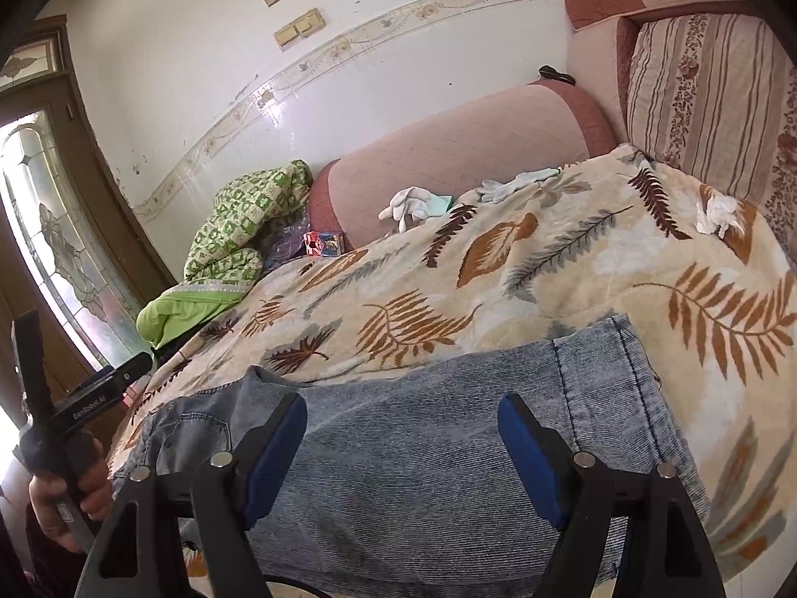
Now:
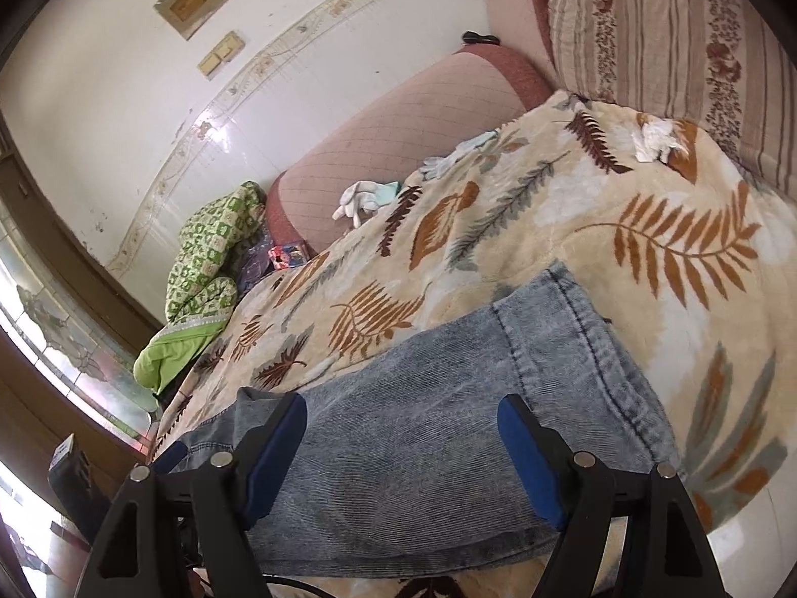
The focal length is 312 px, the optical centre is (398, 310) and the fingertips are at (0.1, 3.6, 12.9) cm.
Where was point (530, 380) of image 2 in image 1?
[581, 423]
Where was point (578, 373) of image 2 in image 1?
[627, 425]
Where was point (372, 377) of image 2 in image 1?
[411, 389]
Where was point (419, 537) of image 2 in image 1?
[447, 569]
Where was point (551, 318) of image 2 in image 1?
[608, 366]
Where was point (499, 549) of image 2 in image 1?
[523, 588]
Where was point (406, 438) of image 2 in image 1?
[443, 460]
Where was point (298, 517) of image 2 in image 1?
[295, 519]
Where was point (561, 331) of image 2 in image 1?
[617, 380]
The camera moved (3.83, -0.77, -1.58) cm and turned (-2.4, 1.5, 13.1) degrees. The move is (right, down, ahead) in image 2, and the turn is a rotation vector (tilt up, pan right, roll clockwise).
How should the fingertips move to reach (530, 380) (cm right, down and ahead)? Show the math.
In image 1: (581, 423)
Lens distortion: too large to triangulate
Depth by eye ~ 18.0 cm
Right of the camera ~ 8.3 cm
Down from the camera ~ 4.4 cm
From the fingertips = (right, down, depth) - fingertips = (8.3, 4.4, 18.0) - (0.1, 3.6, 12.9) = (8.2, 0.8, 5.1) cm
Is that point where the fingertips would close? no
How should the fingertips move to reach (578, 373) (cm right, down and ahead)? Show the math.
In image 1: (627, 425)
Lens distortion: too large to triangulate
Depth by eye ~ 16.3 cm
Right of the camera ~ 10.9 cm
Down from the camera ~ 3.8 cm
From the fingertips = (right, down, depth) - fingertips = (10.9, 3.8, 16.3) - (0.1, 3.6, 12.9) = (10.8, 0.2, 3.4) cm
Is that point where the fingertips would close? no
